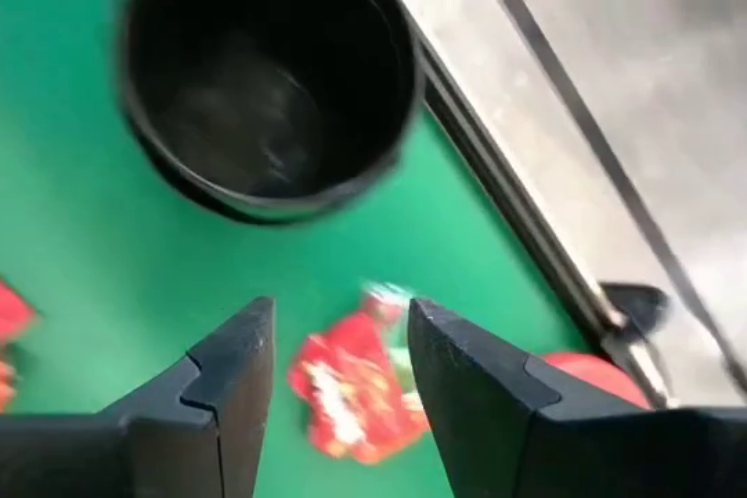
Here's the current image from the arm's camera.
Query: Are the fingertips left or right of the black bowl at (271, 83) from this viewpoint?
Result: Right.
Query: moving the gripper 400 mm forward: do the fingertips end up short of the black bowl at (271, 83)? Write 1 for yes and 0 for no.
Result: 0
